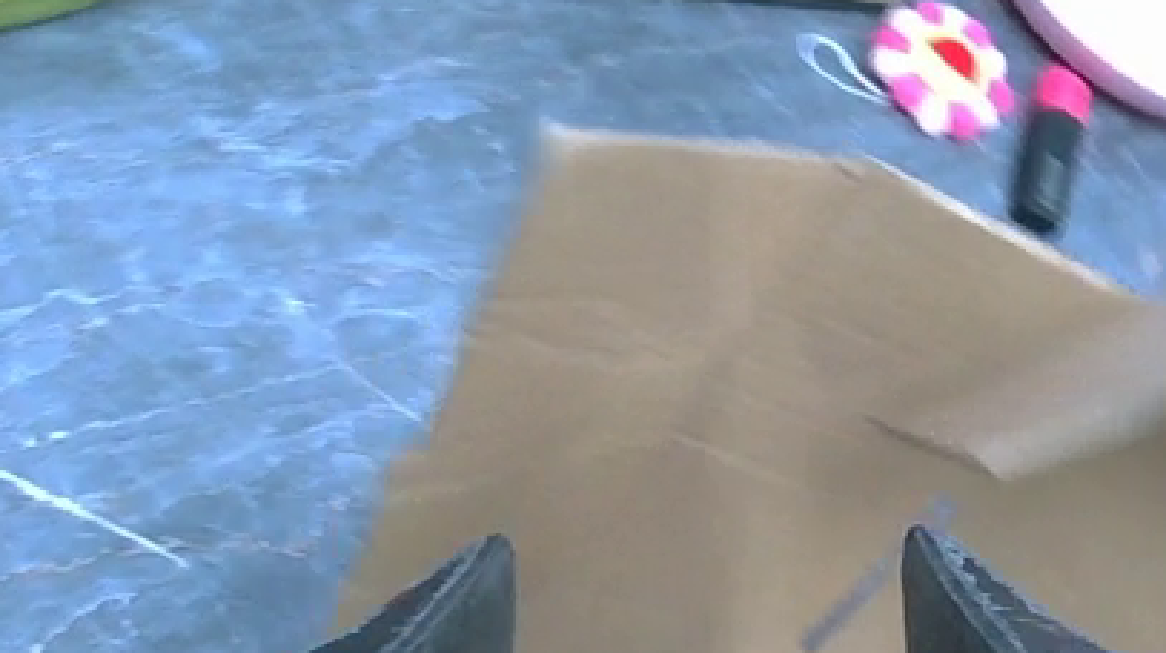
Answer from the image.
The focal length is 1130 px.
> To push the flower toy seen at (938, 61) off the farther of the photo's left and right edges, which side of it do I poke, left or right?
right
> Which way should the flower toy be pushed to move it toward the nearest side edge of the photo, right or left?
right
